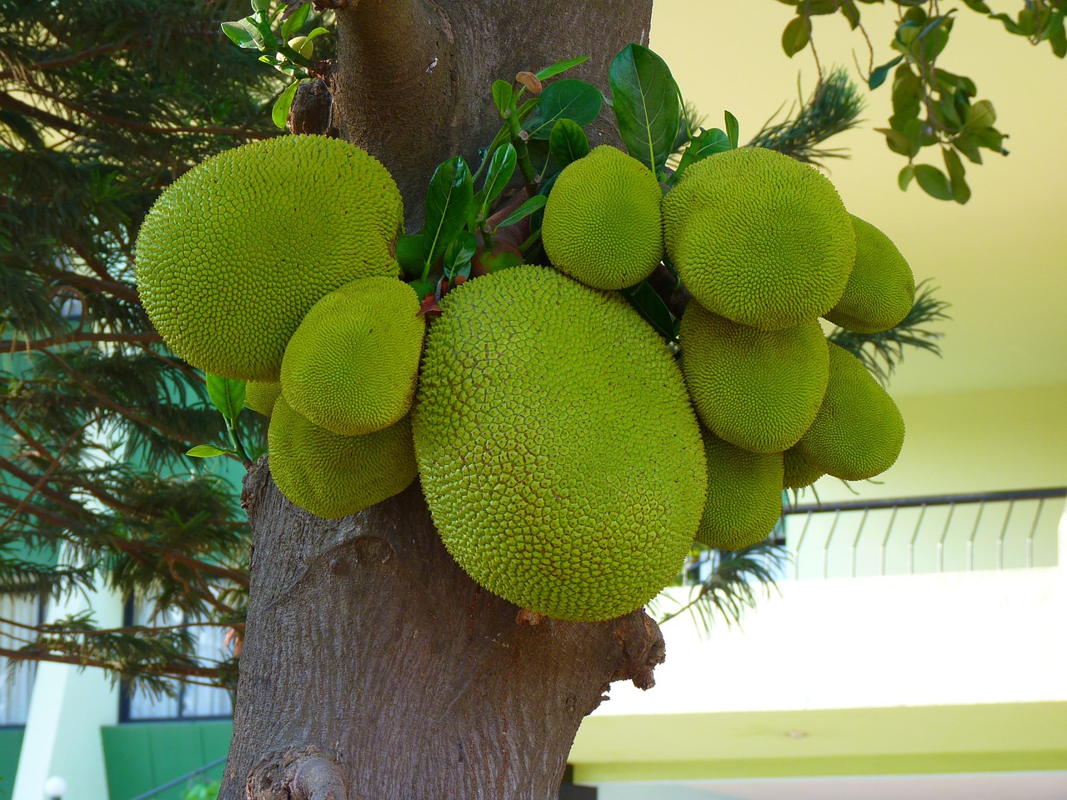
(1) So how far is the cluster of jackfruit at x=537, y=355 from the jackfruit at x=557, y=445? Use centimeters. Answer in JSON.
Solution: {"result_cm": 9.4}
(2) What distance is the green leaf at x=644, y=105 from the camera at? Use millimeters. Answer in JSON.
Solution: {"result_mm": 1704}
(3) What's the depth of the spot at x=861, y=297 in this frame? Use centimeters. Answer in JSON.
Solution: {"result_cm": 163.2}
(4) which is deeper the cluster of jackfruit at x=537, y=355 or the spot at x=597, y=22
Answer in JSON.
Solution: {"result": "spot at x=597, y=22"}
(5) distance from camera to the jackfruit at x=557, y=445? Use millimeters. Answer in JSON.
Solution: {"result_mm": 1429}
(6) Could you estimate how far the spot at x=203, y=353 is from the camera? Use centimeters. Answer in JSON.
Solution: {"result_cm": 150.5}
